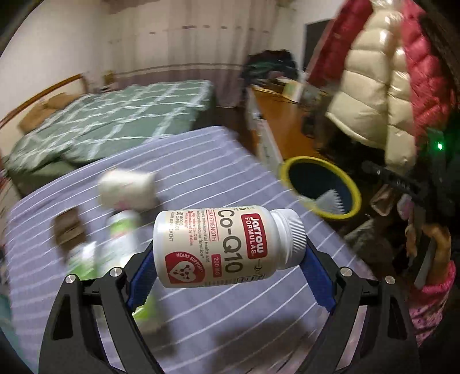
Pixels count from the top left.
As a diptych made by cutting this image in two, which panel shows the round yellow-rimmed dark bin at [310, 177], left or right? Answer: right
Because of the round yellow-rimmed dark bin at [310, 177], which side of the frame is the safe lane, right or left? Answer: left
